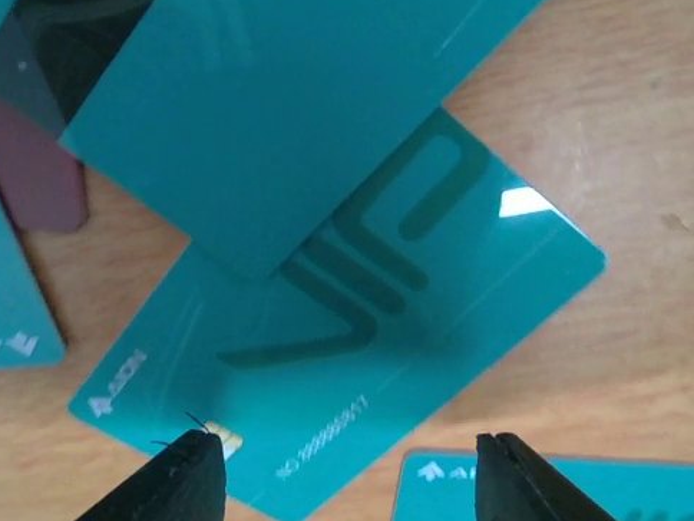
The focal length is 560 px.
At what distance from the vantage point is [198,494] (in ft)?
0.28

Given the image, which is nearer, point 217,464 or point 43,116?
point 43,116

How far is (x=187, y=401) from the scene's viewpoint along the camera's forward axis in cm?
10.2

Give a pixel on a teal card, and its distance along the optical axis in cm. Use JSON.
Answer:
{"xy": [367, 340], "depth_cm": 9.5}

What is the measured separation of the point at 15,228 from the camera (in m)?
0.09

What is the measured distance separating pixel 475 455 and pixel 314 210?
61mm

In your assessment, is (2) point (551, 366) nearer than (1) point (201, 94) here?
No

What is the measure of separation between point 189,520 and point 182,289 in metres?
0.04

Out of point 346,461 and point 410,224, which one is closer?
point 410,224

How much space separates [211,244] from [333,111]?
0.090 feet

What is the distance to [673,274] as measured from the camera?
9.0 cm

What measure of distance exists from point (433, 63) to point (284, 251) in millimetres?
35

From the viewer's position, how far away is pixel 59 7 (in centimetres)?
6.8

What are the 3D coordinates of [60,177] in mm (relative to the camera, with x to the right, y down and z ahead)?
(-41, -12, 80)

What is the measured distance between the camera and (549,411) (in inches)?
4.09

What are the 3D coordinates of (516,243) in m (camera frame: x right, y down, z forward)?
(0.026, -0.003, 0.087)

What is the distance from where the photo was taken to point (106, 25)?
6.9 cm

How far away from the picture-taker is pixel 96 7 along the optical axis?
68 mm
